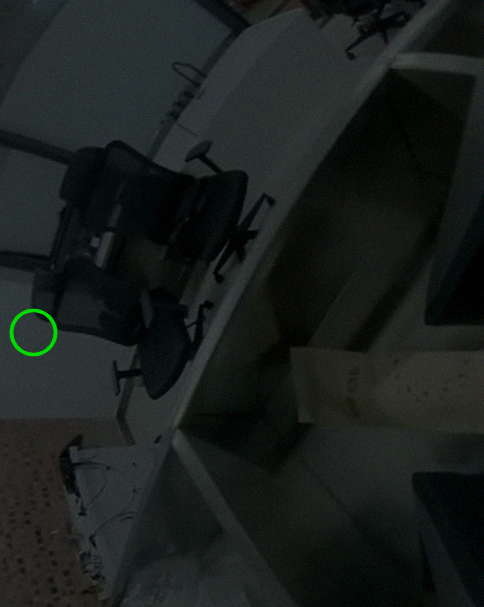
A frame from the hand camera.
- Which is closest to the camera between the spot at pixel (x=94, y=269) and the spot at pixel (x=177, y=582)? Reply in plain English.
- Looks like the spot at pixel (x=177, y=582).
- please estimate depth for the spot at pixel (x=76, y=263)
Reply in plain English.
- Approximately 142 cm.
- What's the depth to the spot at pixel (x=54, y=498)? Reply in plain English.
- Somewhere near 172 cm.
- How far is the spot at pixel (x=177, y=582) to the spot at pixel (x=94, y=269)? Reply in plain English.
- That's roughly 155 cm.
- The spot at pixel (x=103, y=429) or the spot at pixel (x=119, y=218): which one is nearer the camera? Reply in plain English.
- The spot at pixel (x=119, y=218) is in front.
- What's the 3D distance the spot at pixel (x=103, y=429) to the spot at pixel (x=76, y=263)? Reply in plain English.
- They're about 213 cm apart.
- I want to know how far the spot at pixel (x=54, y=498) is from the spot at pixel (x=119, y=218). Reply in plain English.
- approx 220 cm
